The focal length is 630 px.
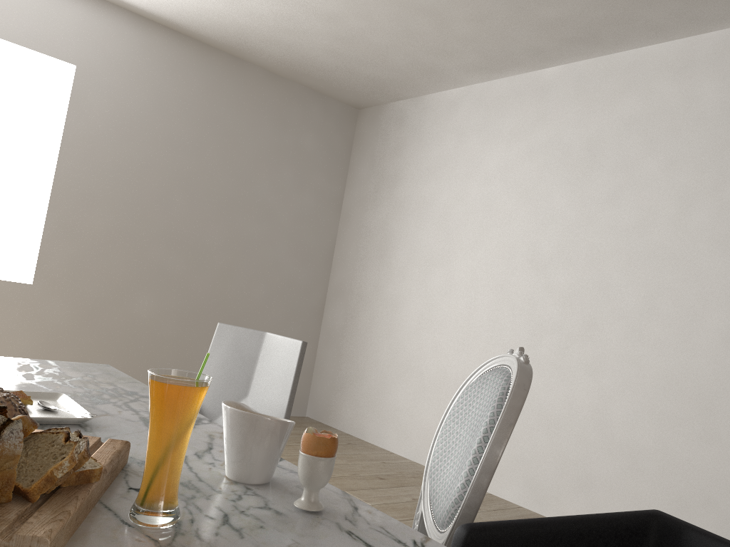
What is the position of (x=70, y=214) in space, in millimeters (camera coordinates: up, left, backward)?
(336, 1684, -3611)

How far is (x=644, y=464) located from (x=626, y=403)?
27 cm

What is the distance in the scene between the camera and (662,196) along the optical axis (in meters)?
2.94

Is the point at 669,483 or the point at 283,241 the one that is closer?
the point at 669,483

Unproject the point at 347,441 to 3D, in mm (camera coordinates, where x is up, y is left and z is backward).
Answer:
(-1088, 113, -4098)

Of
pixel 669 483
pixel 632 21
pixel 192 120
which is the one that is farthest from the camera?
pixel 192 120

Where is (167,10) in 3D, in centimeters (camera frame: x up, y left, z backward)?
(152, 114, -366)

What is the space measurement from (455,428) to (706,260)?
1977mm

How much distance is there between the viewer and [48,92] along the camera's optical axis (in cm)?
387

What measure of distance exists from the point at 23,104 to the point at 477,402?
363cm

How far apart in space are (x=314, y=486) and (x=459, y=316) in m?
3.01

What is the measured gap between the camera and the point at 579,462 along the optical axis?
303 cm

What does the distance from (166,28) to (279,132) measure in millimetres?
982

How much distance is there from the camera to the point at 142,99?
3.83 m

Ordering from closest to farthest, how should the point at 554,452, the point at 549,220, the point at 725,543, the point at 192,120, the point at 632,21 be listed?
the point at 725,543, the point at 632,21, the point at 554,452, the point at 549,220, the point at 192,120

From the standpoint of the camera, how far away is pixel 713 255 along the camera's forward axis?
107 inches

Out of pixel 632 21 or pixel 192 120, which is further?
pixel 192 120

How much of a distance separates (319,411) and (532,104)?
2.56 metres

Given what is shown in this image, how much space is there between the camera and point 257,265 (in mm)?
4402

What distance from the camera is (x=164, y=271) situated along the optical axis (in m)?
3.98

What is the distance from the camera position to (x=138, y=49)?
3795 millimetres

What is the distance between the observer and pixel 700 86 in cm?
289

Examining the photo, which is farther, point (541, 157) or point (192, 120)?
point (192, 120)
